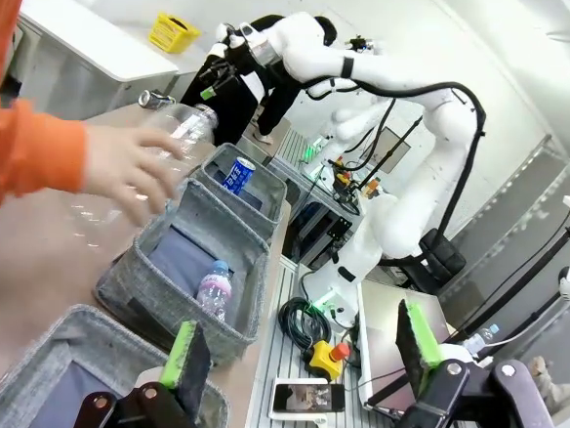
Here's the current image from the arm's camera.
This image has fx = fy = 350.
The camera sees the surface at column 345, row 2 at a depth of 2.72 m.
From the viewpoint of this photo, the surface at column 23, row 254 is 0.41 m away.
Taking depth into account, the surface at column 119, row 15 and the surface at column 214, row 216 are 1.91 m apart.
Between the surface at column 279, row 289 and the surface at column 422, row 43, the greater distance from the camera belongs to the surface at column 422, row 43.
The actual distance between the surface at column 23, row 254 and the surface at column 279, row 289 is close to 0.74 m.
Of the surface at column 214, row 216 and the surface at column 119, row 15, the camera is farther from the surface at column 119, row 15.
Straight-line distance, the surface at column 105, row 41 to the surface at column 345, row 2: 2.27 m.
